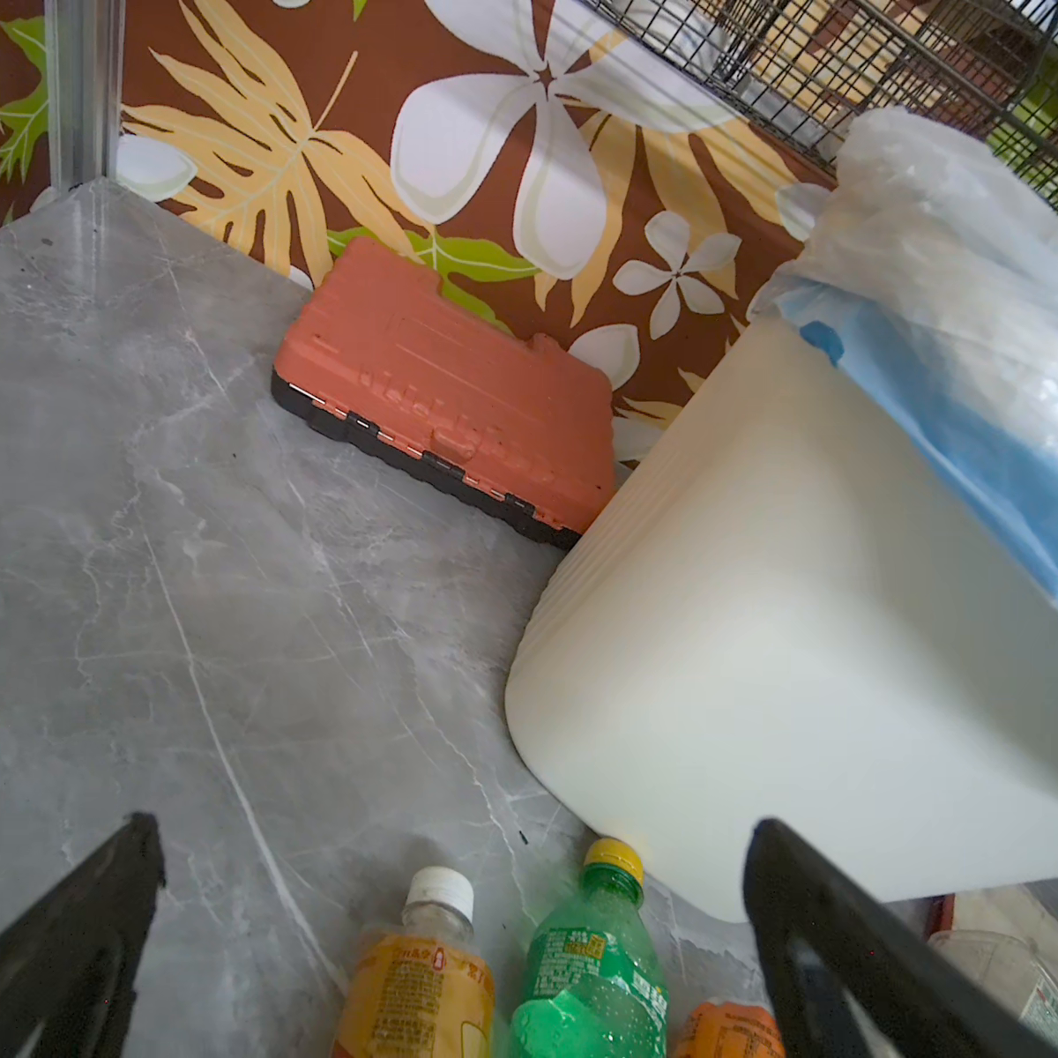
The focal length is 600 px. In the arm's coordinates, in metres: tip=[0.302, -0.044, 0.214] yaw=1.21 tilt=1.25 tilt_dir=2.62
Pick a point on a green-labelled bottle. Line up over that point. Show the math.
Green-labelled bottle: at (596, 1001)
Going straight down, the gripper lands at: (207, 1017)
Error right in the picture ≈ 0.140 m
Error up in the picture ≈ 0.004 m
Picture right, in the arm's axes = (cos(yaw), sin(yaw)) = (cos(1.21), sin(1.21)) = (0.353, 0.936)
Picture up, in the arm's axes = (-sin(yaw), cos(yaw)) = (-0.936, 0.353)
Move = error right · picture right + error up · picture up = 0.140 · (0.353, 0.936) + 0.004 · (-0.936, 0.353) = (0.046, 0.132) m
New position = tip + move = (0.302, -0.044) + (0.046, 0.132) = (0.348, 0.088) m
Distance to move = √(0.046² + 0.132²) = 0.140 m
Already lined up (within 0.02 m)? 0.140 ≥ 0.02, so no
